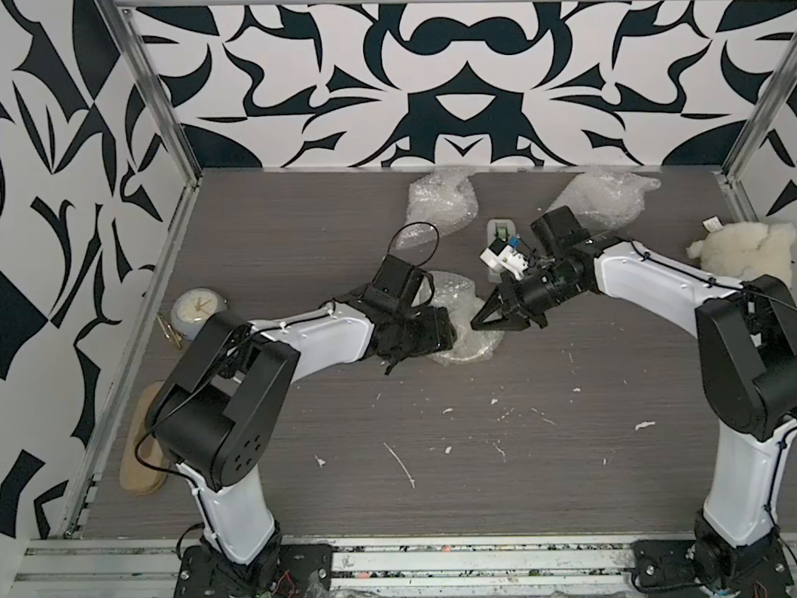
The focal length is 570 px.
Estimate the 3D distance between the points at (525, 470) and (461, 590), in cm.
18.1
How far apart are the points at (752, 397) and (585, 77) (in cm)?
74.2
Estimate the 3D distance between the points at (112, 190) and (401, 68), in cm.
56.0
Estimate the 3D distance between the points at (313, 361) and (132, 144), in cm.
71.0
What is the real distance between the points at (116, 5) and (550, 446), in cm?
99.8
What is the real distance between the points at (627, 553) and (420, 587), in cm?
28.2
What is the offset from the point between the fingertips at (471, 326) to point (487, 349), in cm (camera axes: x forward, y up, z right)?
1.5, -3.9, 2.5
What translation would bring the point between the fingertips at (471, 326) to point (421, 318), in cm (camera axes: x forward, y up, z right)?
-1.5, 1.5, -7.7
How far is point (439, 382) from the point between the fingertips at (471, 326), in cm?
11.9
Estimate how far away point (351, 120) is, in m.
1.174
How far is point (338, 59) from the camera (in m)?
1.072
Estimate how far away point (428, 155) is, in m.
1.245
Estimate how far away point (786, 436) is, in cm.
55.9
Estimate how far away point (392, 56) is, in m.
1.062
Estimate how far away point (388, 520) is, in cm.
80.1
